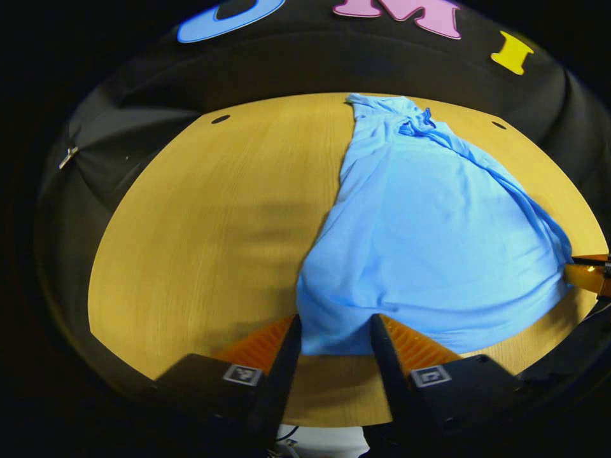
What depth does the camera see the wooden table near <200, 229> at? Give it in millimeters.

214

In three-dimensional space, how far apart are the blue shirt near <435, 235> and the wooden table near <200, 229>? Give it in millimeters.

249

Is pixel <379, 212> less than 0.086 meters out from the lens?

No.

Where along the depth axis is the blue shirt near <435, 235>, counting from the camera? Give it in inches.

6.4

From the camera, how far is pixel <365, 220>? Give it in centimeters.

17.6

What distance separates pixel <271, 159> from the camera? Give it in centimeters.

27.7

